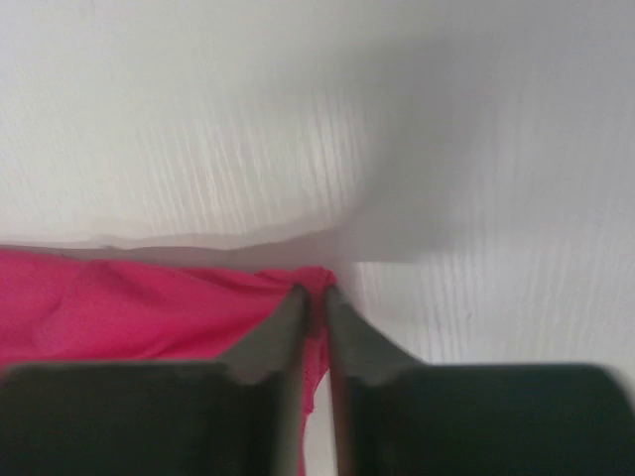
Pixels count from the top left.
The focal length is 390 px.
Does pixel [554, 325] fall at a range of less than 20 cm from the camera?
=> yes
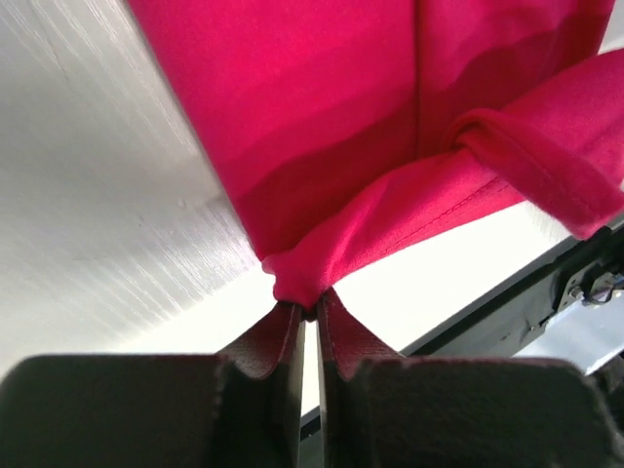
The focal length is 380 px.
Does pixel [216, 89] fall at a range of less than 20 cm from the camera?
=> yes
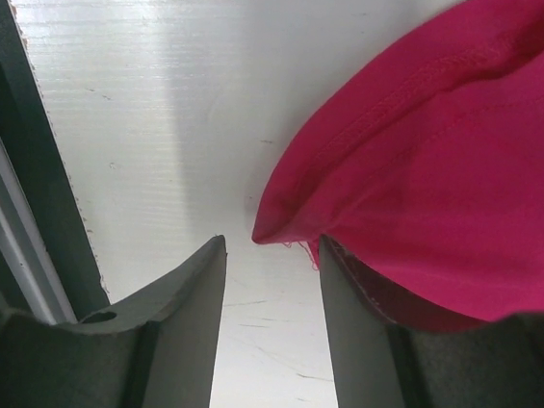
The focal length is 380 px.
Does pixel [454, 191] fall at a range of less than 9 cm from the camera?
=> no
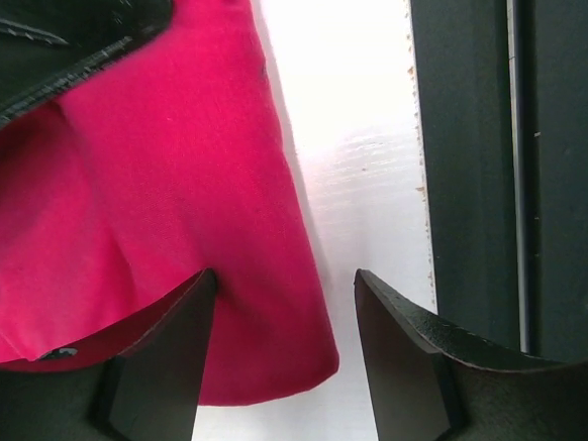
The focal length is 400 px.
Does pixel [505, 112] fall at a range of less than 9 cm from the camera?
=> no
